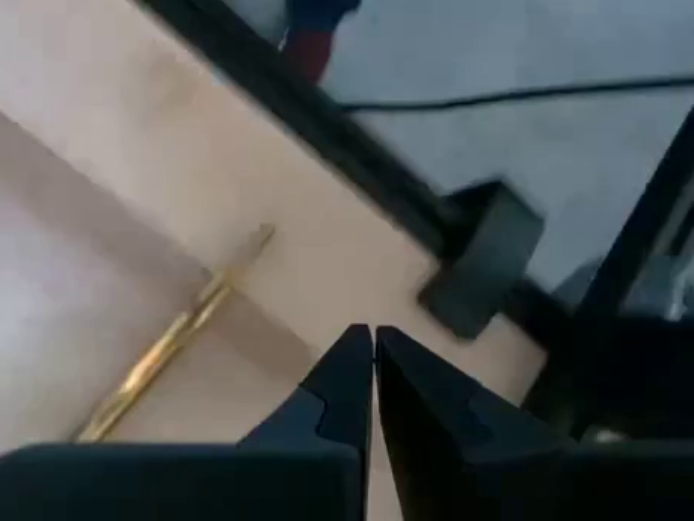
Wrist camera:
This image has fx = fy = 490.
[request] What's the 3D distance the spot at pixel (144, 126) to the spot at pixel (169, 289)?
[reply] 5.2cm.
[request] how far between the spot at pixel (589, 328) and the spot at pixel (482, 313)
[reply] 4.3cm.
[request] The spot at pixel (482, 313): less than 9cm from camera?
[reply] No.
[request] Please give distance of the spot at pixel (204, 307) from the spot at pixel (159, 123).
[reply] 6.0cm.
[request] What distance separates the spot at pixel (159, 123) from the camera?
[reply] 15.2cm.
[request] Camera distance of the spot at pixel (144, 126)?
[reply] 15.1cm.
